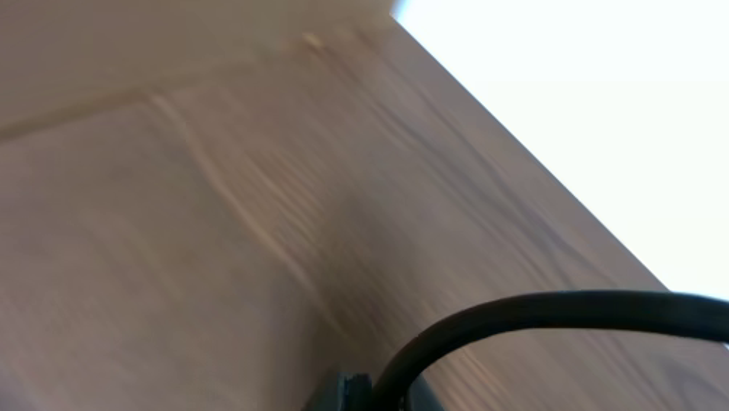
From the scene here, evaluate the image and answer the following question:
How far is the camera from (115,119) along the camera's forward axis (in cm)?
39.9

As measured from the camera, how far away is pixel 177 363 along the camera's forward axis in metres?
0.311

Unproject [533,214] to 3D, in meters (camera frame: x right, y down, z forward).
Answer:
(0.190, 0.010, 0.525)

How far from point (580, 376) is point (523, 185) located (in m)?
0.222

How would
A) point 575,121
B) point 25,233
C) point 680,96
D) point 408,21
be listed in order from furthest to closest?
point 408,21
point 575,121
point 680,96
point 25,233

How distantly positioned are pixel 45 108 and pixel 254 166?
163 mm

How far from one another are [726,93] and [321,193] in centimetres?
38.3

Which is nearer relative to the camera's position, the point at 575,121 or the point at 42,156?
the point at 42,156

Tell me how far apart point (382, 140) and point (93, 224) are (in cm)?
28.0

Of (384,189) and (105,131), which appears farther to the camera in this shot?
(384,189)

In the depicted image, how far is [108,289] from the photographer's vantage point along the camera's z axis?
321mm

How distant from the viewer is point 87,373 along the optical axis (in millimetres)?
290

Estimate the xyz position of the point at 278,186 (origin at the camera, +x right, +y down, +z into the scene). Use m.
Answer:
(-0.076, -0.016, 0.421)

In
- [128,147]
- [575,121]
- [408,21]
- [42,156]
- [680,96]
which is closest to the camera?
[42,156]

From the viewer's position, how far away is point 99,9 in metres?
0.339

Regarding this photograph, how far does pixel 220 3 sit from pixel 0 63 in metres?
0.169

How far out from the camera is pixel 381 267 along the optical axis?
0.411 metres

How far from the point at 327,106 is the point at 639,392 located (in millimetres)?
420

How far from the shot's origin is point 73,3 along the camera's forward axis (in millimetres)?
322

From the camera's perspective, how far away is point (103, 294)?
1.048 ft

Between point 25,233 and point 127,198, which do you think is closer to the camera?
point 25,233

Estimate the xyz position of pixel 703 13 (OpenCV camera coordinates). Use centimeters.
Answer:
(30.1, -17.0, 41.6)

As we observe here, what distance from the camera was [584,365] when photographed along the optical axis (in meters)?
0.431
